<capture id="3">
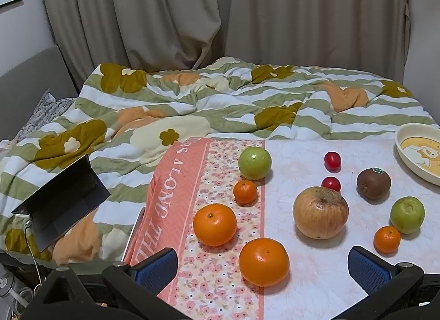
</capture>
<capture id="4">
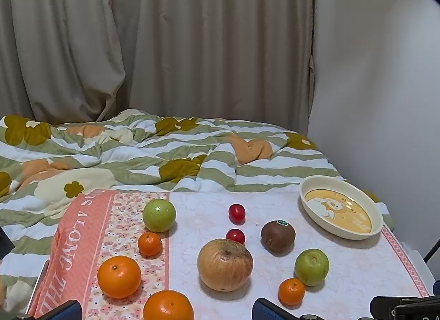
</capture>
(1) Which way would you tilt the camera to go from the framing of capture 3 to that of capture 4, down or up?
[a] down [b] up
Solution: [b]
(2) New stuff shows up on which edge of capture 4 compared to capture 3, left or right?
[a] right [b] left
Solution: [a]
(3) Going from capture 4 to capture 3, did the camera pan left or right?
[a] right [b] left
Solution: [b]
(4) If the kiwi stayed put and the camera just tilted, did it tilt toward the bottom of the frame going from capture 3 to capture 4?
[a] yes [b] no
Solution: [b]
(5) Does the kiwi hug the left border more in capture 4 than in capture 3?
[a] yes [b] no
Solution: [a]
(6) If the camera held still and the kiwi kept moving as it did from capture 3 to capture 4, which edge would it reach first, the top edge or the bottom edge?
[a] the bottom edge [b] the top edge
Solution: [a]
